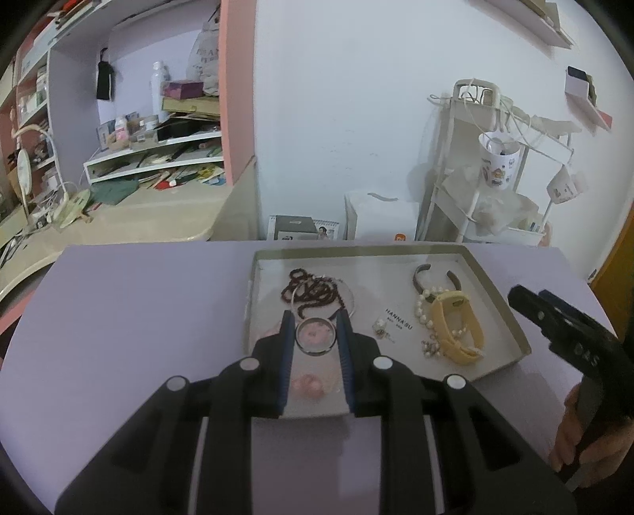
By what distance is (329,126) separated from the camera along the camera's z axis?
645 millimetres

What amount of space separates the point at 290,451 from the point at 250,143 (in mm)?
692

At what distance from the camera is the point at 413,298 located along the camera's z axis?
0.269 metres

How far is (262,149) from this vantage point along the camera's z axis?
682mm

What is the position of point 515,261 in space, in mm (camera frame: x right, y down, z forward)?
(370, 5, 341)

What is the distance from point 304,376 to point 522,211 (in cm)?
62.3

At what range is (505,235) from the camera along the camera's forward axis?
20.92 inches

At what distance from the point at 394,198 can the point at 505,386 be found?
0.668m

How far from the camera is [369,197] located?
75.9 centimetres

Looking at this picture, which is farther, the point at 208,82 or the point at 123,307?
the point at 208,82

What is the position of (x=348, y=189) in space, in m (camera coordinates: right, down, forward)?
(0.107, -0.229, 0.779)

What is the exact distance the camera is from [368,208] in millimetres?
749

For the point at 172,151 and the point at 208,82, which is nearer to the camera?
the point at 208,82

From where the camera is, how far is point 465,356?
191mm

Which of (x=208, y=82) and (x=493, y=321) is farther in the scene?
(x=208, y=82)

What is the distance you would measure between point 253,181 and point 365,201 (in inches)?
14.00

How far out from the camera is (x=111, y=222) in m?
0.395

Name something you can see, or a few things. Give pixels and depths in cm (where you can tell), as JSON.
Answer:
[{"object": "lilac worktop", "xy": [138, 316], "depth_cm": 22.1}, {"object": "cluttered desk", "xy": [118, 226], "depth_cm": 38.5}, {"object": "thin silver hoop", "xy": [349, 290]}, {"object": "white trolley rack", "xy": [467, 215], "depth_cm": 53.1}, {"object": "dark red bead string", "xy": [313, 291]}, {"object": "shallow grey tray", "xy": [481, 296], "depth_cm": 27.2}]
